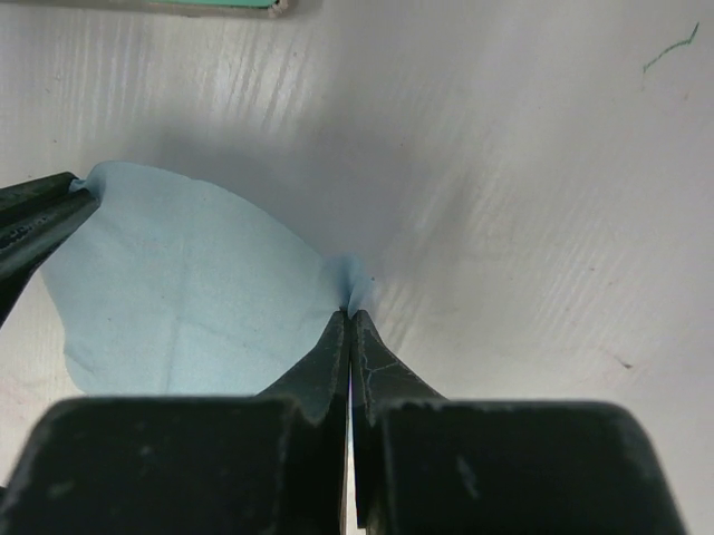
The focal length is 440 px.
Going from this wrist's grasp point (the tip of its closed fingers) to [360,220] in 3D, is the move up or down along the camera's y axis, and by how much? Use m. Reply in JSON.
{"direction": "up", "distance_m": 0.035}

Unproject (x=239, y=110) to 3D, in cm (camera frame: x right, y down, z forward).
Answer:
(-4.1, -5.5, 15.1)

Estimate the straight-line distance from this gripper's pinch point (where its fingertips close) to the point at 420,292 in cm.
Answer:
3.3

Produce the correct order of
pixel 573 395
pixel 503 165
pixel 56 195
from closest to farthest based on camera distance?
pixel 56 195
pixel 503 165
pixel 573 395

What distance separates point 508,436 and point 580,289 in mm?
146

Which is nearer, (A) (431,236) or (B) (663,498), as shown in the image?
(B) (663,498)

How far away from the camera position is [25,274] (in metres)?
0.12

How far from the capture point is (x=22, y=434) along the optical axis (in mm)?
225

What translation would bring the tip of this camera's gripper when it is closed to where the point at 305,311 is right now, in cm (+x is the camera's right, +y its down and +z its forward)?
(-1.9, 0.0, 2.4)

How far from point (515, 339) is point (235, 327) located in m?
0.12

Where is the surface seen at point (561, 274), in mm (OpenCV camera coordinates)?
(75, 2, 159)

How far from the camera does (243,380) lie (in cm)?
19.4

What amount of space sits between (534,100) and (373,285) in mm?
85

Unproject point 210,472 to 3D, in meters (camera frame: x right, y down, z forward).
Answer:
(-0.010, 0.015, 0.031)

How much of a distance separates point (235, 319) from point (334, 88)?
0.10 meters

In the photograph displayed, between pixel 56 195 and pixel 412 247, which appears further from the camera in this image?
pixel 412 247

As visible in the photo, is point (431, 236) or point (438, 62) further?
point (431, 236)

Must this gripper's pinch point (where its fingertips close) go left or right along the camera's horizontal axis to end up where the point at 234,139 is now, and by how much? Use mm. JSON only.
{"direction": "left", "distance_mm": 42}

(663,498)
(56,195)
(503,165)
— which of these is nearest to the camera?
(663,498)

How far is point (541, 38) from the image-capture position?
13.2cm

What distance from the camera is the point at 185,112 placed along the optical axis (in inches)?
6.04

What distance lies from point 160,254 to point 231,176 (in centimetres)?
4.5

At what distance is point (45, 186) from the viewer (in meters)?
0.12

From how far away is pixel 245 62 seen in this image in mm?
145

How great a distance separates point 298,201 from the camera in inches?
6.33

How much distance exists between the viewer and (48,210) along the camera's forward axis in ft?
0.39

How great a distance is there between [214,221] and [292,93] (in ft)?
0.18
